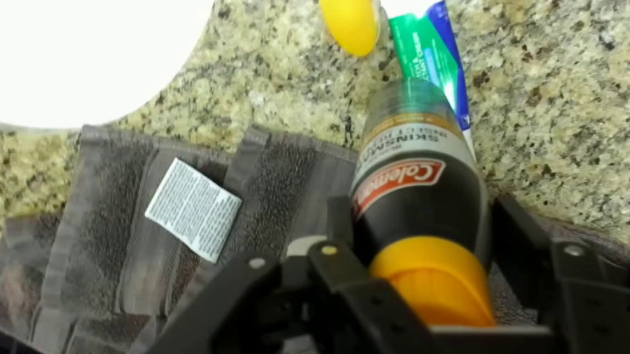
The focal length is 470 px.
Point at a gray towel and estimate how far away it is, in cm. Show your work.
Location: (120, 263)
Opposite edges: (112, 312), (157, 137)
Size in the image = sqrt((157 - 112)^2 + (312 - 137)^2) = 181 px
Actual size: about 12.8 cm
Distance from the camera = focal length * actual size / size in the image = 470 * 12.8 / 181 = 33.2 cm
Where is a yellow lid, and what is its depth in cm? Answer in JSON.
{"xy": [350, 10], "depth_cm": 17.8}
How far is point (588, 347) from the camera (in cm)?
8.1
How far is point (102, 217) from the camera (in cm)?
32.1
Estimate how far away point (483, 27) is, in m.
0.284
